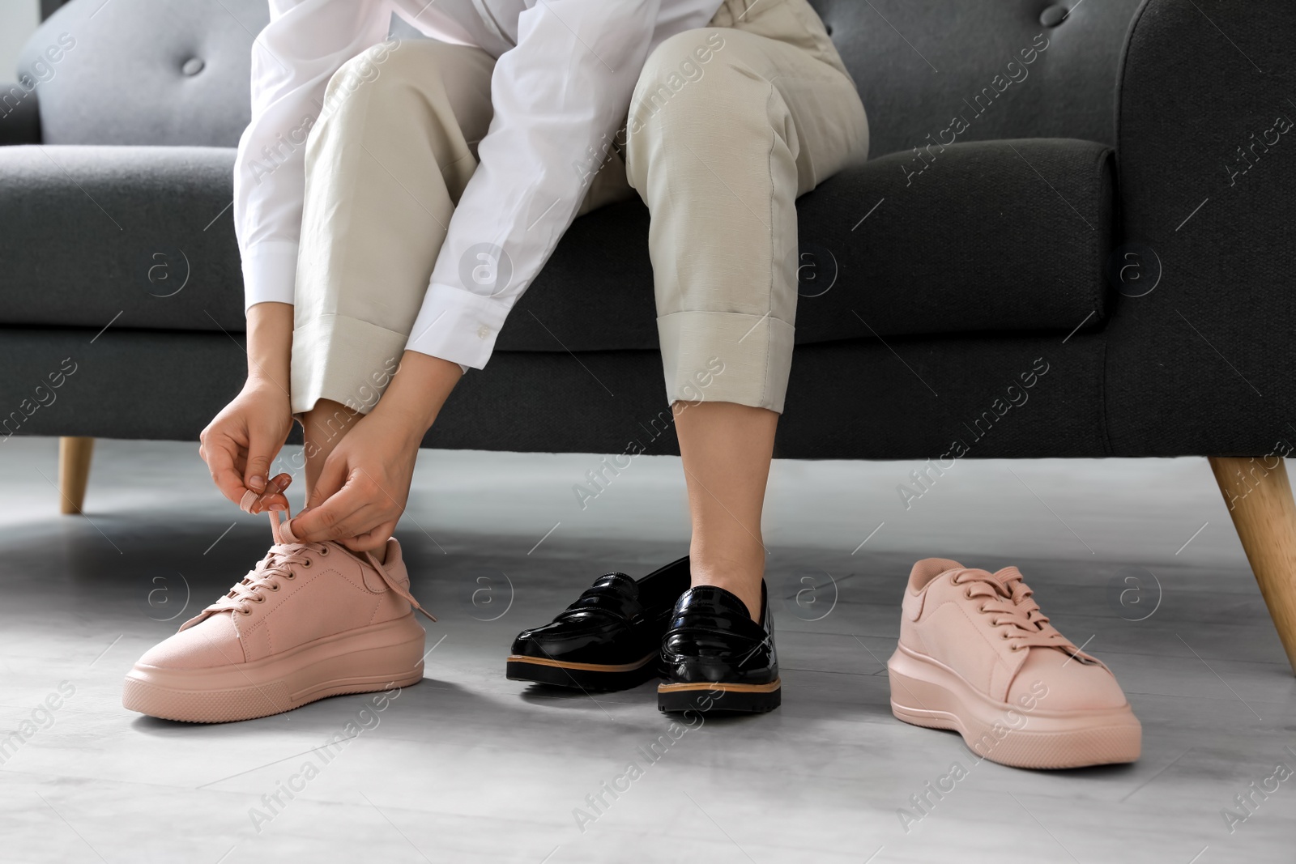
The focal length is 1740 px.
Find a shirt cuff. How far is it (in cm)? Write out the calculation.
Pixel: (458, 325)
Edges: (414, 325), (503, 325)
Span in pixels = 503 - 414 = 89 px
Real span ≈ 7.8 cm
Distance from the camera = focal length × real span / span in pixels = 1740 × 7.8 / 89 = 152.5 cm
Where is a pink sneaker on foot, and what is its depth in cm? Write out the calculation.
Pixel: (288, 637)
Edges: (122, 697), (410, 596)
Span in pixels = √((410 - 122)² + (697 - 596)²) = 305 px
Real span ≈ 26.0 cm
Distance from the camera = focal length × real span / span in pixels = 1740 × 26.0 / 305 = 148.3 cm
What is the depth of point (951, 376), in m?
1.750
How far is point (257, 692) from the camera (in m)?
1.446
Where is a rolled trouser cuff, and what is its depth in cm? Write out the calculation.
Pixel: (726, 358)
Edges: (661, 349), (790, 367)
Span in pixels = √((790 - 661)² + (367 - 349)²) = 130 px
Real span ≈ 11.3 cm
Distance from the camera = focal length × real span / span in pixels = 1740 × 11.3 / 130 = 151.2 cm
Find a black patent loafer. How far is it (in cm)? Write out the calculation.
Pixel: (603, 634)
Edges: (515, 680), (688, 583)
Span in pixels = √((688 - 515)² + (680 - 583)²) = 198 px
Real span ≈ 17.7 cm
Distance from the camera = focal length × real span / span in pixels = 1740 × 17.7 / 198 = 155.5 cm
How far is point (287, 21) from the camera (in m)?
1.694
